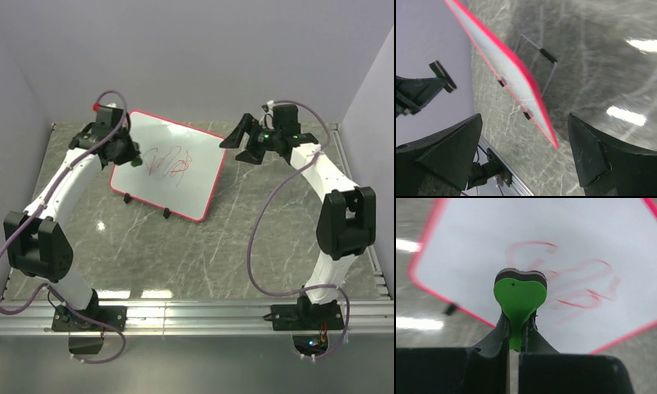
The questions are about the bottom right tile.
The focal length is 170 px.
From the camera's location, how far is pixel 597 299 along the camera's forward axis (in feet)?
0.838

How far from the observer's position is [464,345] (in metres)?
0.328

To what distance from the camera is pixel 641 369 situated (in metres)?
0.508

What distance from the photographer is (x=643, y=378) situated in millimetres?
517

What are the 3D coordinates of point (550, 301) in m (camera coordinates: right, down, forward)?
(0.037, 0.009, 0.266)

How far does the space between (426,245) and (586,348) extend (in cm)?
31.4

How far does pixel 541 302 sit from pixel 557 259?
0.115 metres

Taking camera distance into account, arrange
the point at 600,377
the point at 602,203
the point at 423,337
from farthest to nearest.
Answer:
the point at 423,337 → the point at 602,203 → the point at 600,377

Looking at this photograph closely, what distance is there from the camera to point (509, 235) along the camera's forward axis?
0.677 ft

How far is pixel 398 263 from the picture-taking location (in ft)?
0.897

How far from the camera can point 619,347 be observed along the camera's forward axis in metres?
0.464

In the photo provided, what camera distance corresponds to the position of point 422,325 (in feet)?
0.981

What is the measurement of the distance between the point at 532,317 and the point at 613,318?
0.198m

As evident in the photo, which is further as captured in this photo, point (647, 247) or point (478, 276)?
point (478, 276)

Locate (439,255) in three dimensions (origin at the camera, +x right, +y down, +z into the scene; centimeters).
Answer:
(-11.6, -5.4, 23.2)

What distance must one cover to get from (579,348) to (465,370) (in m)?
0.330

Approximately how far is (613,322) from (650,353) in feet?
1.134

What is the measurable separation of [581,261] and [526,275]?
0.123m

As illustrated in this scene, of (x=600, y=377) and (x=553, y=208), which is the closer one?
(x=600, y=377)

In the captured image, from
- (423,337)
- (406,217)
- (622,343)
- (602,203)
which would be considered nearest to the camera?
(602,203)

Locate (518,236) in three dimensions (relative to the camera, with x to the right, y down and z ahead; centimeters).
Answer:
(-0.9, -7.0, 20.6)

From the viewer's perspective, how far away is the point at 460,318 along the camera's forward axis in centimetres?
31.8

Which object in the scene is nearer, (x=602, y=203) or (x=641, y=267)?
(x=602, y=203)
